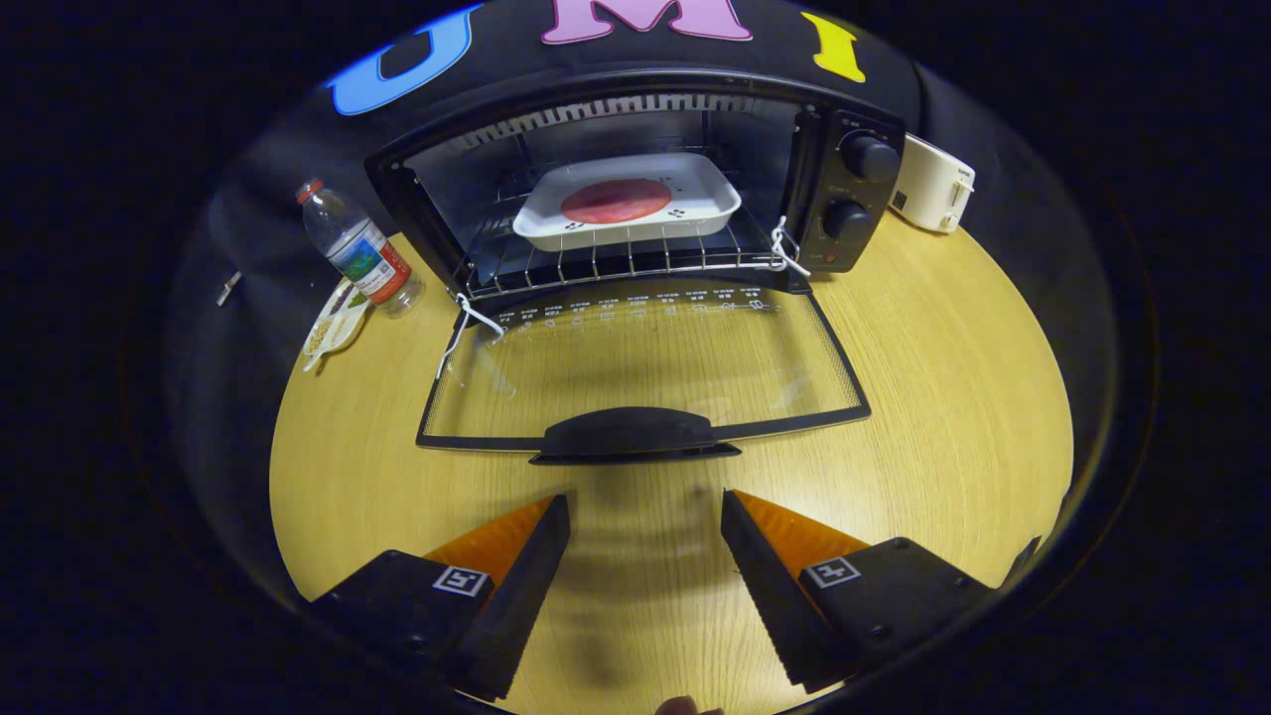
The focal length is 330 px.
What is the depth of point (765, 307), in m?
0.23
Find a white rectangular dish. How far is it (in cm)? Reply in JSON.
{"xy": [628, 204], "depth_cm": 19.2}
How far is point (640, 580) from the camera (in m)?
0.15
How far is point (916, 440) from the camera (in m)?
0.17
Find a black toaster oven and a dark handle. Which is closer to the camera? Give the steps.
Black toaster oven: at (854, 189), depth ≈ 15.0 cm
Dark handle: at (631, 437), depth ≈ 17.1 cm
Compare the depths: 15.0 < 17.1
Closer to the camera: black toaster oven
